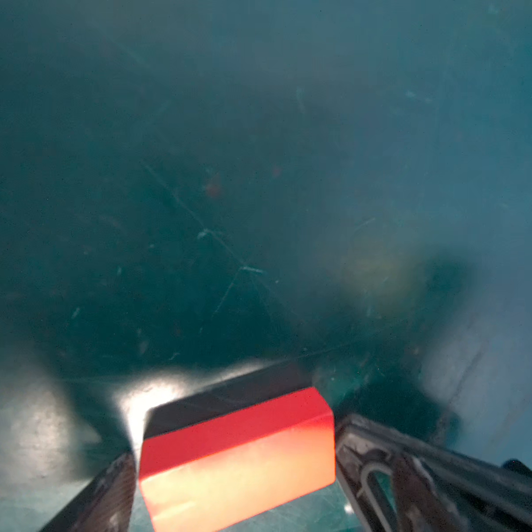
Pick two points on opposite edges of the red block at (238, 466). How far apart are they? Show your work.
True size ~ 5.9 cm
Opposite edges: (143, 497), (333, 436)
Size in the image = sqrt((333 - 143)**2 + (497 - 436)**2) = 200 px
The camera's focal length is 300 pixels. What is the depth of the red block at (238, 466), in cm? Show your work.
Distance from the camera = focal length * true size / size in the image = 300 * 5.9 / 200 = 8.8 cm
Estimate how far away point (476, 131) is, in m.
0.10
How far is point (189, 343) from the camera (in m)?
0.09
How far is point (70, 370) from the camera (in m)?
0.08
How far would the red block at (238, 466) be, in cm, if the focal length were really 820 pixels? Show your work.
Distance from the camera = focal length * true size / size in the image = 820 * 5.9 / 200 = 24.2 cm
